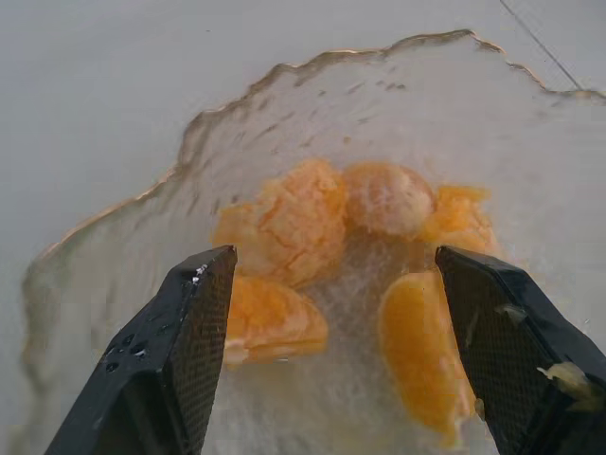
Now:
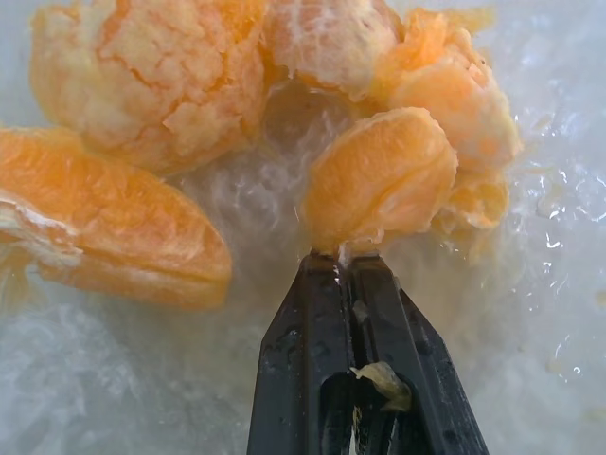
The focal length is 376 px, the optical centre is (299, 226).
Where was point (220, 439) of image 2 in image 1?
out of view
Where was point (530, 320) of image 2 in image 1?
hidden
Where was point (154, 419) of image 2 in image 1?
out of view
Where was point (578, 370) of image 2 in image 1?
out of view
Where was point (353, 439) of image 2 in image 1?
out of view
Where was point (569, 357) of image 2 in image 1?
out of view
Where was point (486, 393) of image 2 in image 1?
out of view
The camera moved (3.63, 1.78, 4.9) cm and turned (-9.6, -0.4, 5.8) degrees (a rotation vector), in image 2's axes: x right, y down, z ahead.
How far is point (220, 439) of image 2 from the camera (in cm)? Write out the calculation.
Match in image 1: out of view, so can't triangulate
Depth by eye ≈ 10.8 cm
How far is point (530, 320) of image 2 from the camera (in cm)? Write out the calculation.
Match in image 1: hidden, so can't triangulate
Depth by eye ≈ 11.3 cm
